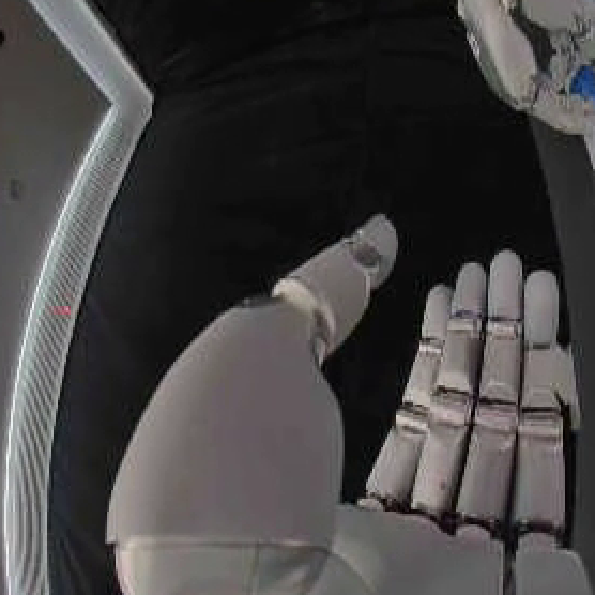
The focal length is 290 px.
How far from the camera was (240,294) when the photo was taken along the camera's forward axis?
2.774 feet

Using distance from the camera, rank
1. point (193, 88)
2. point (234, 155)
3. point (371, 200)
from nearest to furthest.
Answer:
point (371, 200), point (234, 155), point (193, 88)

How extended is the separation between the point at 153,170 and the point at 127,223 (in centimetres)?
25.4

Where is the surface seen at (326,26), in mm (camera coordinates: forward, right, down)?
(1272, 99, -1110)

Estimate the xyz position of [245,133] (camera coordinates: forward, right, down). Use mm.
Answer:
(1158, -228, -542)

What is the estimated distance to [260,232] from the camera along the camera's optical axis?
90.9cm

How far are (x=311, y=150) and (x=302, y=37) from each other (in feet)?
2.53

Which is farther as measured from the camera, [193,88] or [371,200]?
[193,88]

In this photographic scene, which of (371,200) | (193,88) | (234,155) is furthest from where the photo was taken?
(193,88)

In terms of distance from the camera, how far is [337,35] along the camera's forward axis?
1.23 metres

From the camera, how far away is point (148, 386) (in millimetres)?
869

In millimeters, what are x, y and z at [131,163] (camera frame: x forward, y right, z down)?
(1507, -959, -620)

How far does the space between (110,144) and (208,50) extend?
2.194ft

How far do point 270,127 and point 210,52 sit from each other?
0.77 m

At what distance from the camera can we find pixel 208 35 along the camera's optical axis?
136.7cm

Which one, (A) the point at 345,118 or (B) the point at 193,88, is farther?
(B) the point at 193,88

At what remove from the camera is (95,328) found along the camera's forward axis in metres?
1.08

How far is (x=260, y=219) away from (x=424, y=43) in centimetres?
91.1

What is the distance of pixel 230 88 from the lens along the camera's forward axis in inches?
54.02

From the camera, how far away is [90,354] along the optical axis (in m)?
1.04

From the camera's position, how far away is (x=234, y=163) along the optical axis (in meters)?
1.10

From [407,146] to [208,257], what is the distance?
27.05 inches

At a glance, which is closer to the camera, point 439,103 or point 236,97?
point 439,103
